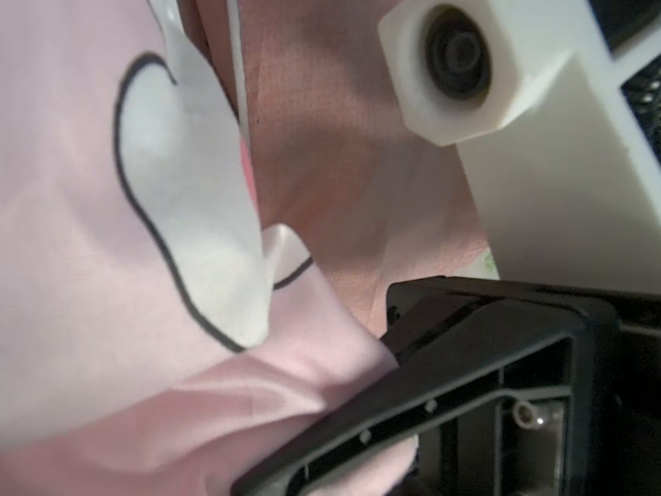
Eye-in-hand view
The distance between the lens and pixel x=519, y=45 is 9.0 centimeters.
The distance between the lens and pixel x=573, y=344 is 9.7 centimeters.
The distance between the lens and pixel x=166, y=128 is 7.5 centimeters.
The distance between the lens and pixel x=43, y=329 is 5.4 centimeters.
